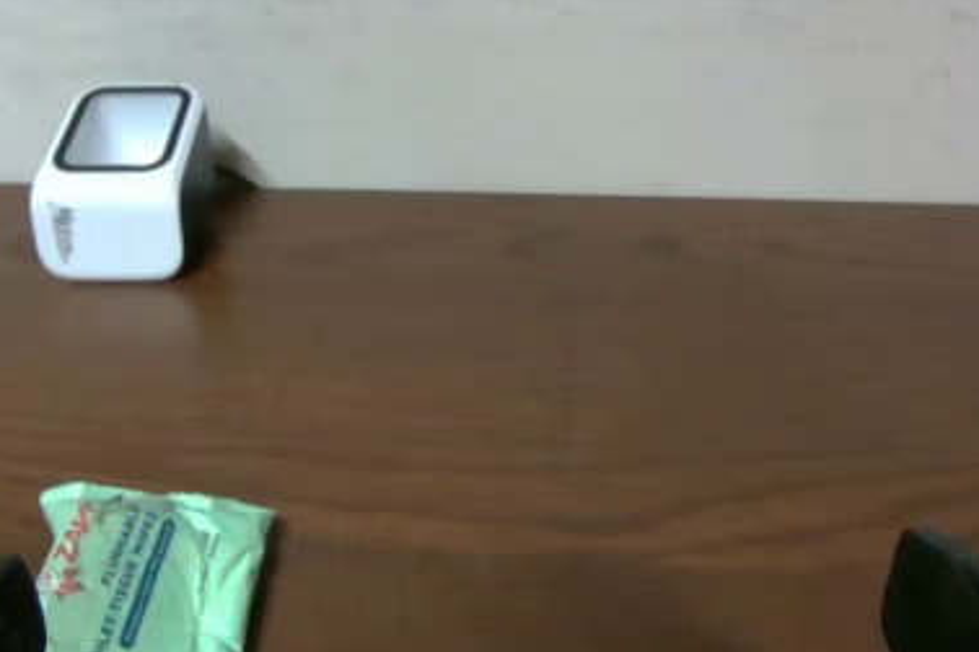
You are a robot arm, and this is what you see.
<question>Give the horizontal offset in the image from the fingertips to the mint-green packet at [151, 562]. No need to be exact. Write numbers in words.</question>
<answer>Left by ten centimetres</answer>
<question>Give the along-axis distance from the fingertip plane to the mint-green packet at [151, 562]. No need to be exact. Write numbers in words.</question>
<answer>Fourteen centimetres</answer>
